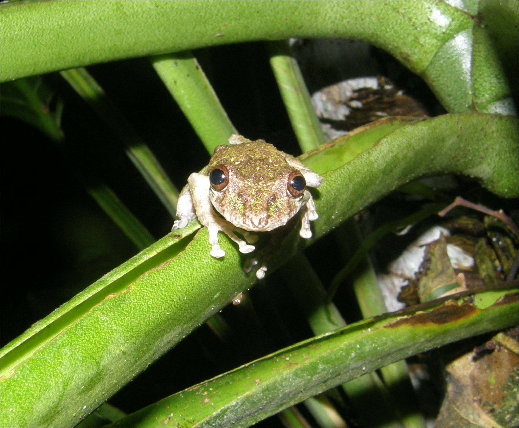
The frog width? Tell me briefly. -> 1.0 in, roughly.
The frog is how far from the camera? Tell me briefly. -> 4.0 in.
